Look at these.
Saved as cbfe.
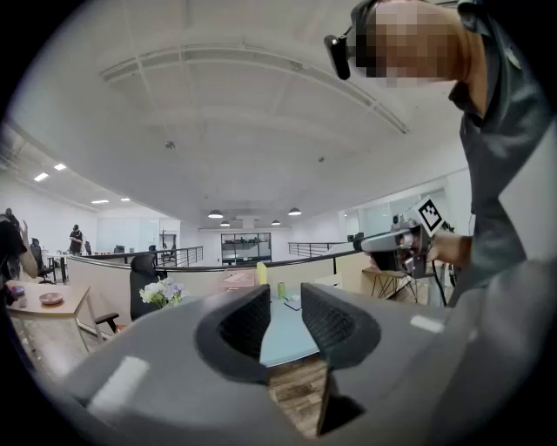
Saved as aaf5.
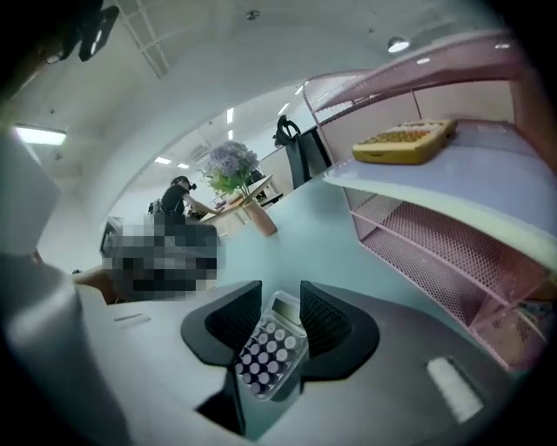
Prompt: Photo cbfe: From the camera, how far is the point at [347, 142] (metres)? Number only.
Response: 2.99

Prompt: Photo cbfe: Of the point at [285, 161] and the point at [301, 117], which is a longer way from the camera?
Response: point at [285, 161]

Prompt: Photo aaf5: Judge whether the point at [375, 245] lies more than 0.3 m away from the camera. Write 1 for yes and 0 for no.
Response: 0

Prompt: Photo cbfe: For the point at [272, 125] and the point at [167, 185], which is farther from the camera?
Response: point at [167, 185]

